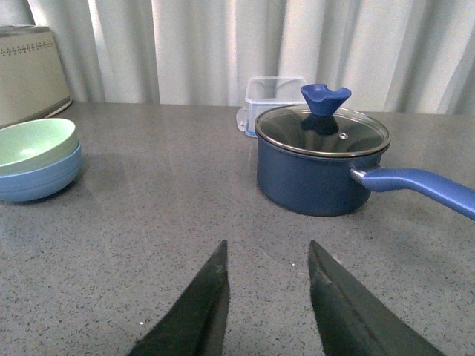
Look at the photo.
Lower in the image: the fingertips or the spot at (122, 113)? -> The fingertips are lower in the image.
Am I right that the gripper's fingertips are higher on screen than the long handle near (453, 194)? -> No.
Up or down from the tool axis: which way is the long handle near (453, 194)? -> It's down.
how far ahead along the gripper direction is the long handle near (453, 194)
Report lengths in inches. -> Estimated 5.1 inches.
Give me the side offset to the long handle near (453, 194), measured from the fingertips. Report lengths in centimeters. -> Roughly 17.0 centimeters to the right.
